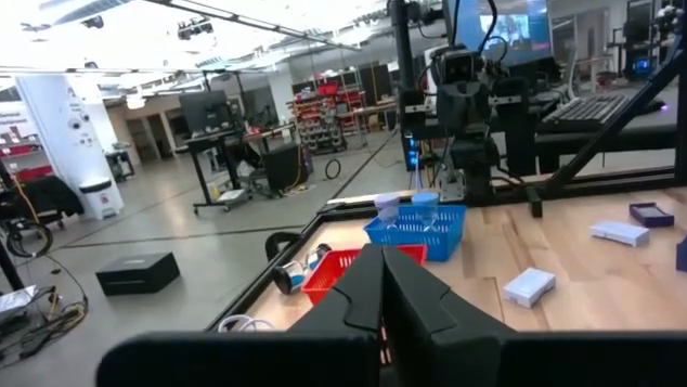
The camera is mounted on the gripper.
What's the as-the-crow-flies distance from the spot at (458, 77) to the spot at (579, 329) (mm)? -> approximately 385 millimeters
What's the as-the-crow-flies distance from the spot at (536, 33) to the spot at (648, 268) (mm)? -> approximately 1046 millimeters
What's the as-the-crow-flies distance from the spot at (539, 94) to the spot at (665, 229) (mm)? -> approximately 672 millimeters
What's the z-distance of the spot at (638, 151) from the camera (mm)? -> approximately 713 millimeters
I'd like the distance from the camera to the spot at (648, 268). In mm, please. -> approximately 402 millimeters
Compute the depth of the spot at (458, 77) in camera coordinates. In mm, please. -> approximately 553 millimeters
what is distance of the spot at (539, 94) to the camera
In mm, please. -> approximately 1035 millimeters
Work out whether the spot at (665, 229) or the spot at (579, 329) is the more distant one. -> the spot at (665, 229)
